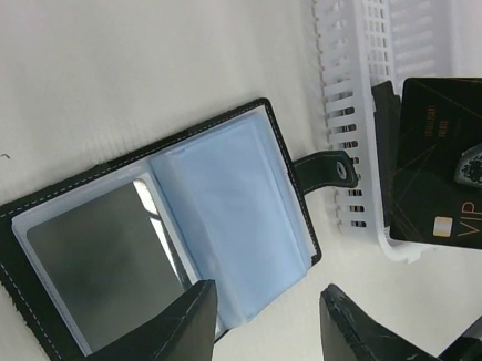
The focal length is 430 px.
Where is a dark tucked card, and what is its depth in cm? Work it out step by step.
Pixel: (448, 114)
Endpoints: (449, 245), (467, 78)
Apparent span = √((467 − 449)² + (245 − 78)²) = 168 px
Actual span ≈ 8.2 cm
Distance from the camera = focal length × actual span / apparent span = 430 × 8.2 / 168 = 21.0 cm
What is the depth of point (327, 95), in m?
0.27
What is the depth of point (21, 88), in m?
0.17
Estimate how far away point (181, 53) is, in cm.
20.8
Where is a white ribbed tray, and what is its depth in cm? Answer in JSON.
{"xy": [381, 22], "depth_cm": 30.0}
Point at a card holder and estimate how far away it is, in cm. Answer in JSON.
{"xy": [91, 253], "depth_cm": 18.1}
